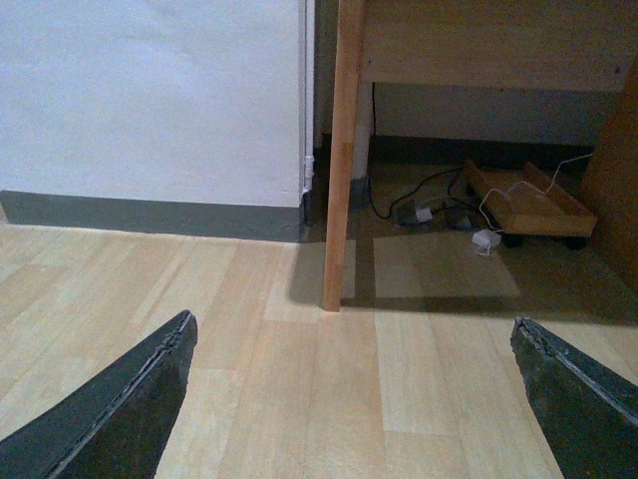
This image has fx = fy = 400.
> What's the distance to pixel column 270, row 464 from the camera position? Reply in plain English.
Pixel column 270, row 464 sits 580 millimetres from the camera.
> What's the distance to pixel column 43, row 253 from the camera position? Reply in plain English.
Pixel column 43, row 253 sits 1020 millimetres from the camera.
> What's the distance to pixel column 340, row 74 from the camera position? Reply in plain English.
Pixel column 340, row 74 sits 634 millimetres from the camera.
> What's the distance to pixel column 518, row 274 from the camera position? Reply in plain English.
Pixel column 518, row 274 sits 1015 millimetres from the camera.
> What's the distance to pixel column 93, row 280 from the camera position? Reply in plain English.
Pixel column 93, row 280 sits 935 millimetres from the camera.
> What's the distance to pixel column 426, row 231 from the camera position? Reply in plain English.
Pixel column 426, row 231 sits 1185 millimetres from the camera.
